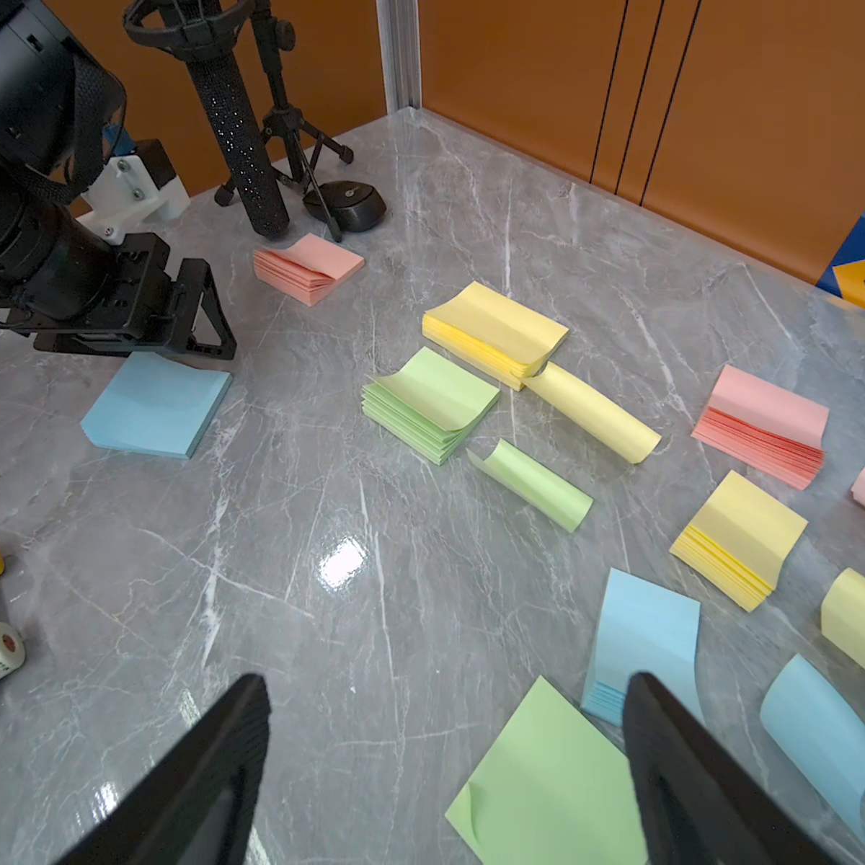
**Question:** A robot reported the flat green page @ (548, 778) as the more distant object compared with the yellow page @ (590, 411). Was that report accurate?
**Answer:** no

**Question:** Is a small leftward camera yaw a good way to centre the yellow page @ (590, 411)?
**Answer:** no

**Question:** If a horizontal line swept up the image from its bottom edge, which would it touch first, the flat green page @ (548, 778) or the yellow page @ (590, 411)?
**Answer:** the flat green page

